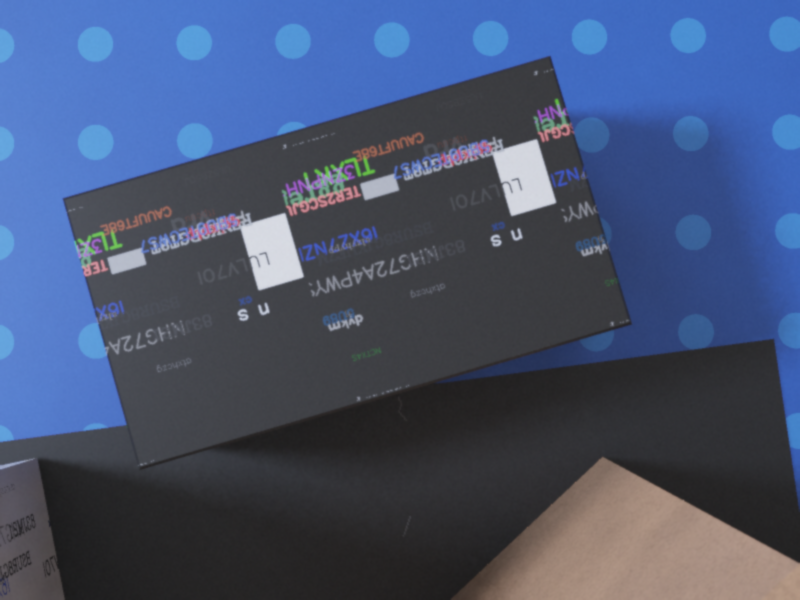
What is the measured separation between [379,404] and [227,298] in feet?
0.27

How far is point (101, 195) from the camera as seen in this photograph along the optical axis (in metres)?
0.28

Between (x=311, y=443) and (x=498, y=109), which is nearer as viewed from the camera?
(x=498, y=109)

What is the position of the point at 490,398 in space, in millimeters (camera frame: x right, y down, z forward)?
(29, 31, 345)

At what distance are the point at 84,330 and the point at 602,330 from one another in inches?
6.54

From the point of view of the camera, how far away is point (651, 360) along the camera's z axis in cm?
34.6

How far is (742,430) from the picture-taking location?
0.34 meters

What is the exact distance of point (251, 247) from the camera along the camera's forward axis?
0.28 metres

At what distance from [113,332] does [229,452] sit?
0.08 metres

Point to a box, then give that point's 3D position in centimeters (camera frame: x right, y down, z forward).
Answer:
(345, 262), at (-1.4, -1.0, 28.0)

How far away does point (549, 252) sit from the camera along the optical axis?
28.0cm

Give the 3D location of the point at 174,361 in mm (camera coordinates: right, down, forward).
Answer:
(-58, 16, 279)

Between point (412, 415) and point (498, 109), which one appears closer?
point (498, 109)

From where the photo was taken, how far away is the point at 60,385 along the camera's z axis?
1.134 ft

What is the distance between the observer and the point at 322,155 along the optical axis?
0.28m

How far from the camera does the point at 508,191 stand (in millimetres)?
281

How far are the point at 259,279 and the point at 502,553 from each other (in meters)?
0.12
